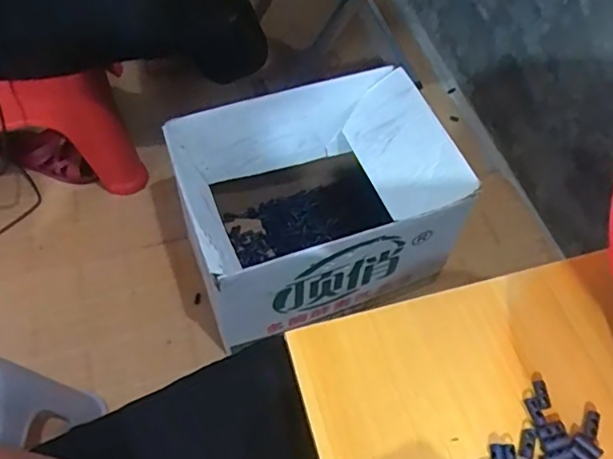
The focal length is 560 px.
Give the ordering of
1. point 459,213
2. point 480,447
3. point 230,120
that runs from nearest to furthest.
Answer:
1. point 480,447
2. point 459,213
3. point 230,120

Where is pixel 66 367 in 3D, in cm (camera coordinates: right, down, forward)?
(-39.2, 22.5, 90.8)

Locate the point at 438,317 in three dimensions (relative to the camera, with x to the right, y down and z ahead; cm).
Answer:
(9.8, 6.5, 41.5)

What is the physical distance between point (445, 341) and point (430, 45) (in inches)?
42.67

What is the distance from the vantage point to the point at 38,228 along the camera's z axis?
1050mm

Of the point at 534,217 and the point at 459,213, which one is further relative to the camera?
the point at 534,217

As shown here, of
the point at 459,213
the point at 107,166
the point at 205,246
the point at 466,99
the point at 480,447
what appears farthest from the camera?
the point at 466,99

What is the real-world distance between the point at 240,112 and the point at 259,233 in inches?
9.73

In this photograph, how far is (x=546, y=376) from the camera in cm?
38.9

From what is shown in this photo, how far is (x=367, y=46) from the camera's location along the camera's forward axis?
1235 millimetres

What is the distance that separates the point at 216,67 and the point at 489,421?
965 millimetres

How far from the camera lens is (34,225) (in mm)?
1050

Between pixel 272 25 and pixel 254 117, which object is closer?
pixel 254 117

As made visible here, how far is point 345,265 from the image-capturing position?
0.774 meters

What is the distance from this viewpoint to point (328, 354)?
0.399m

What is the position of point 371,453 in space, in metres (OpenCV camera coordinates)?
(0.042, 0.145, 0.362)

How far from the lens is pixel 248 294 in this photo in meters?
0.735

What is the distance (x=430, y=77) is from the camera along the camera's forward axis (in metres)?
1.300

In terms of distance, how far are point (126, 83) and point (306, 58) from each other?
0.592 m

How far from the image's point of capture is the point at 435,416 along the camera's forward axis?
37.6cm

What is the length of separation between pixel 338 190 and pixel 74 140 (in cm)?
49.4

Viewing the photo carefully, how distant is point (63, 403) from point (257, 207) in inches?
20.52

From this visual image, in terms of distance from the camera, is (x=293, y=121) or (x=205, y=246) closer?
(x=205, y=246)
